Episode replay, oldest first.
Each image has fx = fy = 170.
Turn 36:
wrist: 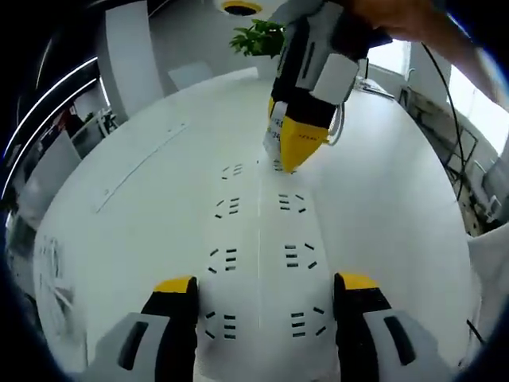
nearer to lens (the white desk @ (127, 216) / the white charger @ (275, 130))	the white charger
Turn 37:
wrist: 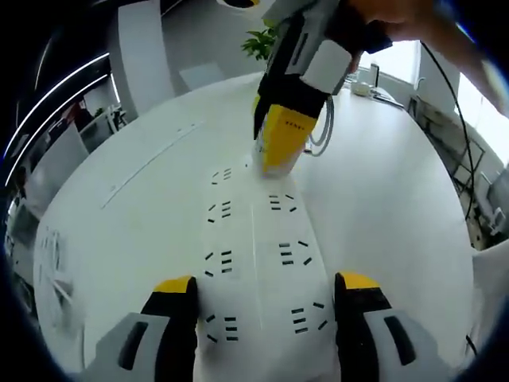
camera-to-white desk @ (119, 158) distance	31 cm
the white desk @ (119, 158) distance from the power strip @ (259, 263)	44 cm
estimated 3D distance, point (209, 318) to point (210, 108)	50 cm
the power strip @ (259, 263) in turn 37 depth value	10 cm
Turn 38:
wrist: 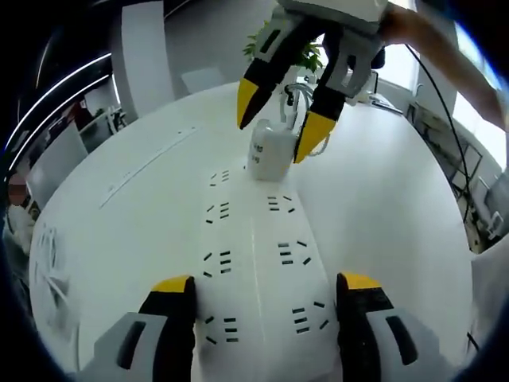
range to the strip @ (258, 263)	10 cm
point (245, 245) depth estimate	11 cm
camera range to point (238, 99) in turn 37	47 cm
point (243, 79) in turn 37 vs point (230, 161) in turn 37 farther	point (243, 79) in turn 37
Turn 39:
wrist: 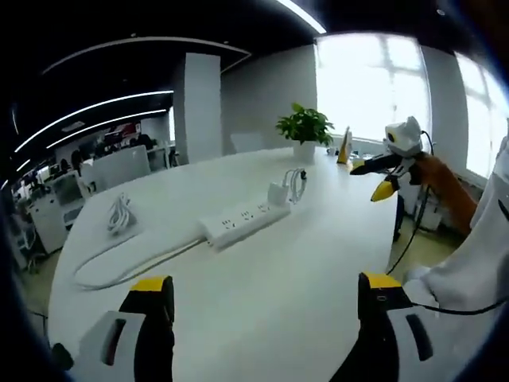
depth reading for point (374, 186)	55 cm
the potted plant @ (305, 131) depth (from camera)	90 cm
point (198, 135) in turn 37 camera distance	31 cm
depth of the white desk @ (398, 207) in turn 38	16 cm
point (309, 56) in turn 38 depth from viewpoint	52 cm
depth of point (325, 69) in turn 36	6 cm
